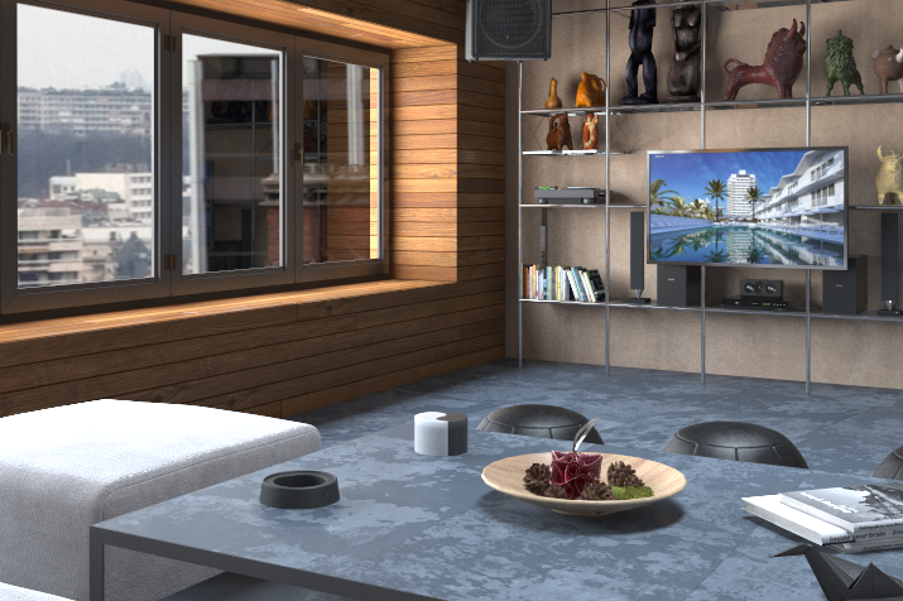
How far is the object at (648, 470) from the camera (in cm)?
219.2
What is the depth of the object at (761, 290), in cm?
622.2
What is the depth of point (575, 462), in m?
2.13
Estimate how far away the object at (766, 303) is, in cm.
622.6
